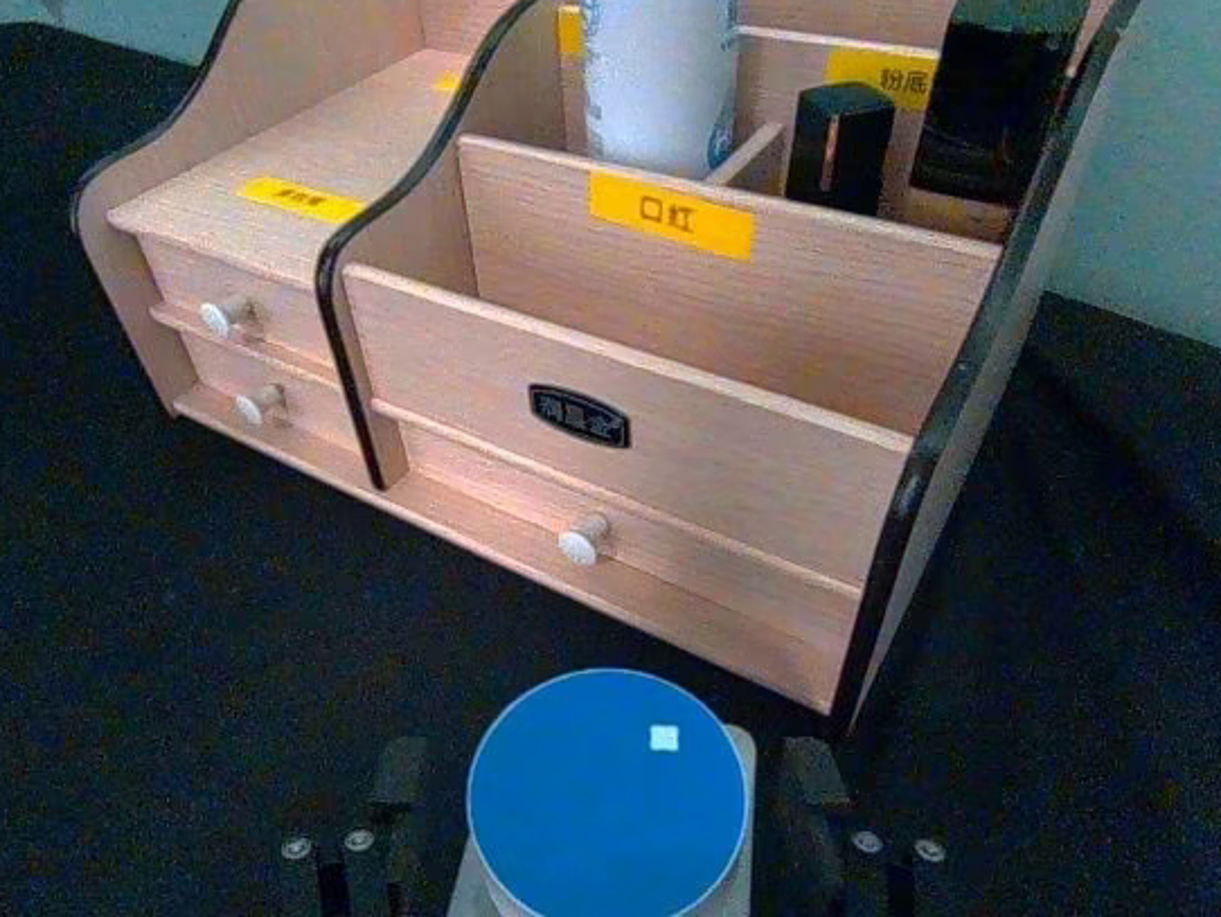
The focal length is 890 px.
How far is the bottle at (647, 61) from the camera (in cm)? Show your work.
True size ≈ 4.2 cm
Edge pixels: (586, 61), (737, 61)
Apparent size = 737 - 586 = 151 px
Depth = focal length · true size / apparent size = 890 · 4.2 / 151 = 24.8 cm
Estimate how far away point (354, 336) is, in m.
0.26
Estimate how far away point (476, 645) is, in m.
0.26
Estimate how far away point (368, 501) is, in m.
0.31
